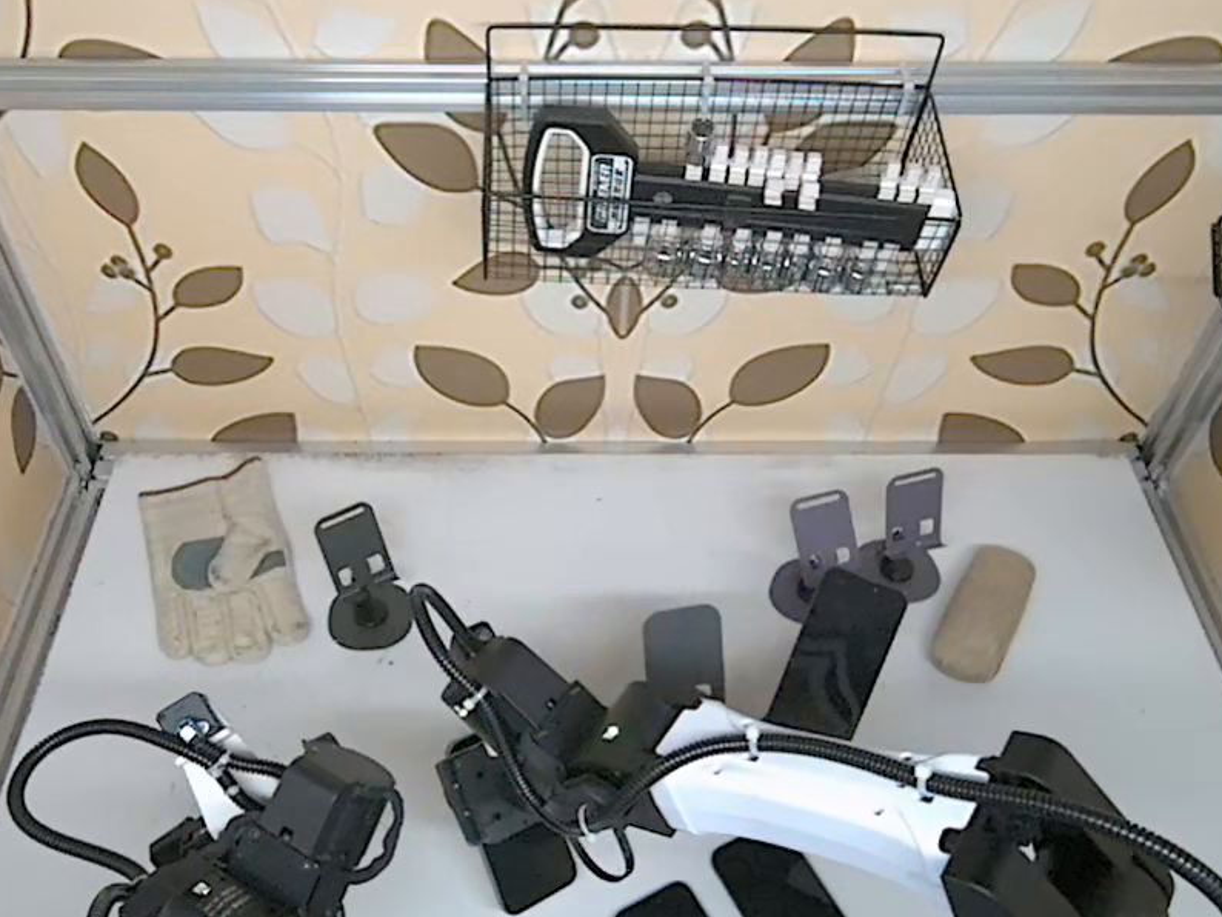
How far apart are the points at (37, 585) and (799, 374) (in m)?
0.827
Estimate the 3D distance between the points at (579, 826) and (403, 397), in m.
0.679
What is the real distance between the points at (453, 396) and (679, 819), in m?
0.690
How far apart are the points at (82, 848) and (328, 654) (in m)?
0.424
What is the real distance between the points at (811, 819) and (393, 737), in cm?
31.8
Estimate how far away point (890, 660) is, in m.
0.914
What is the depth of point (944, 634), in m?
1.046
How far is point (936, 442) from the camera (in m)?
1.265
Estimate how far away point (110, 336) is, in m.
1.157
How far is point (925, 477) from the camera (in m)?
1.043
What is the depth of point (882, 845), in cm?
53.4
